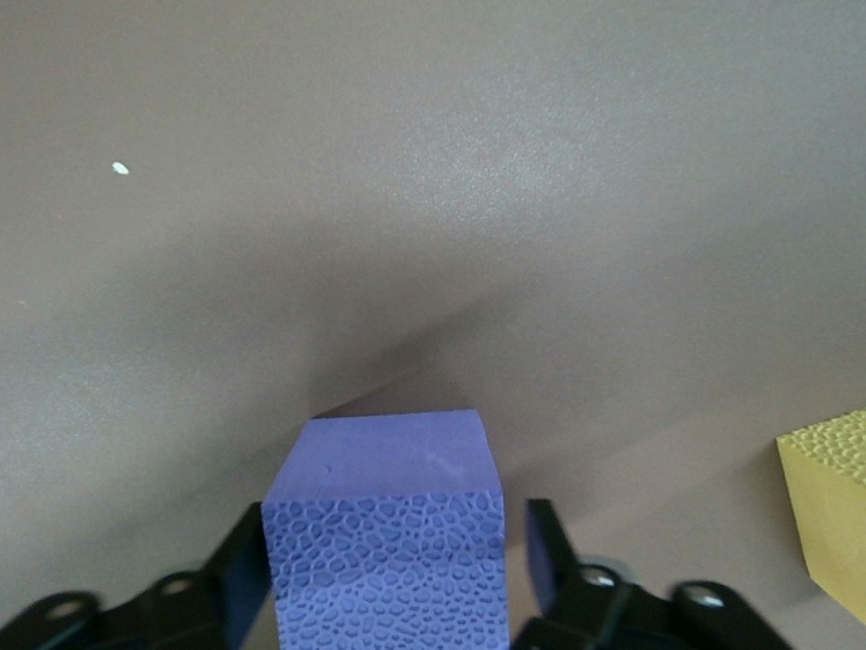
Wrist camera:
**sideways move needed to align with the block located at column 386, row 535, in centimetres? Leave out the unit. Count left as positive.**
0.2

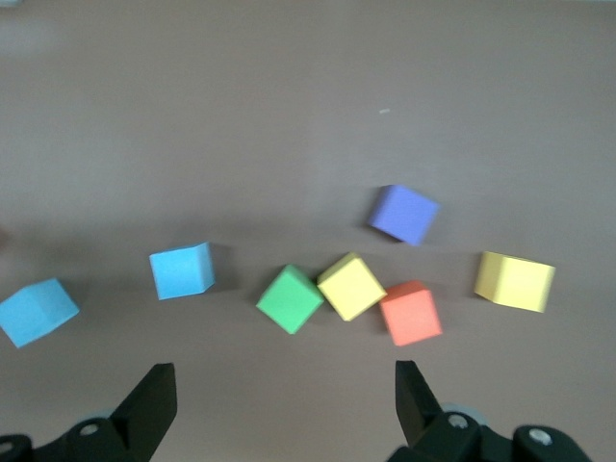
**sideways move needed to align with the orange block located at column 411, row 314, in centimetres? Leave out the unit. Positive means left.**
-14.6

